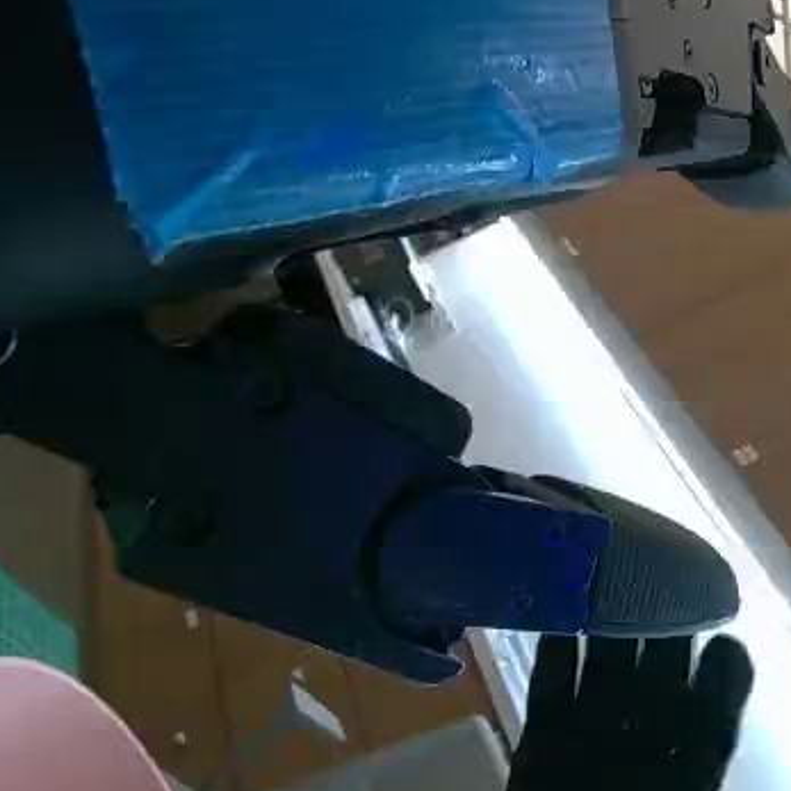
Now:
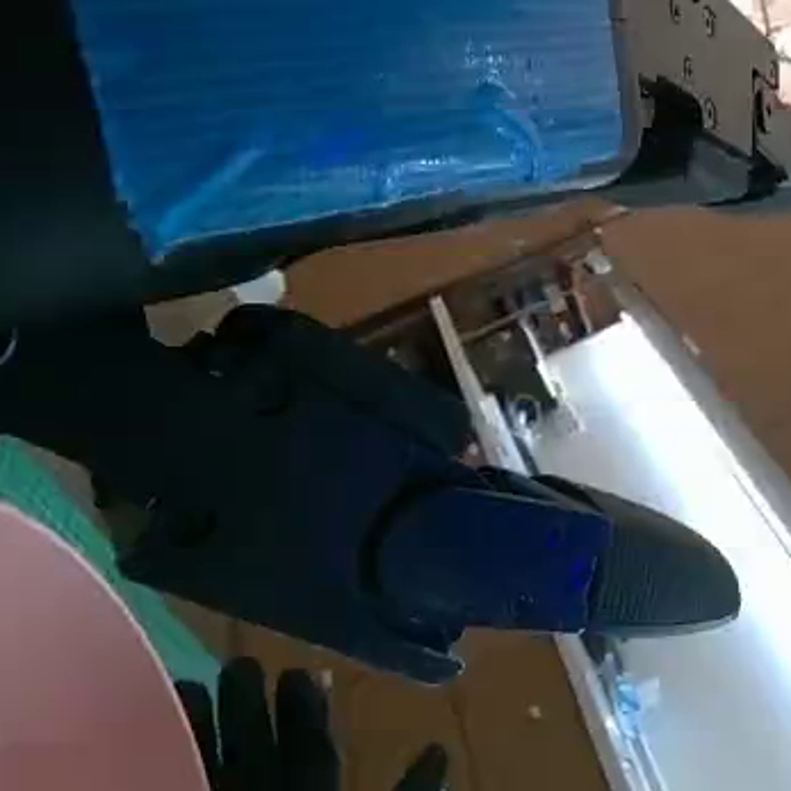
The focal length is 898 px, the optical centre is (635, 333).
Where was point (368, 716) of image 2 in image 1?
[235, 630]
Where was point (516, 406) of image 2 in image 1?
[388, 309]
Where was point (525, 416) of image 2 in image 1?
[398, 319]
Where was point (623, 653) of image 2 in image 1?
hidden
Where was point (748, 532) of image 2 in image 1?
[625, 434]
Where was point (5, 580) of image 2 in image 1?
out of view
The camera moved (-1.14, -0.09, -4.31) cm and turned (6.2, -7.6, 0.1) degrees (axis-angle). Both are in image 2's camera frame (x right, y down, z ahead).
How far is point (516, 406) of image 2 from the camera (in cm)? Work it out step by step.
Same point in image 1: (388, 309)
Lens distortion: small
Corrected for the turn = (388, 309) rotated by (-6.2, 7.6, -0.1) degrees = (512, 406)
Shift in x = 512 − 516 = -4 px, too small to triangulate
Depth ≈ 334.2 cm
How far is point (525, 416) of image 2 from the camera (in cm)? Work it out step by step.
Same point in image 1: (398, 319)
Lens distortion: small
Corrected for the turn = (398, 319) rotated by (-6.2, 7.6, -0.1) degrees = (521, 416)
Shift in x = 521 − 525 = -4 px, too small to triangulate
Depth ≈ 330.6 cm
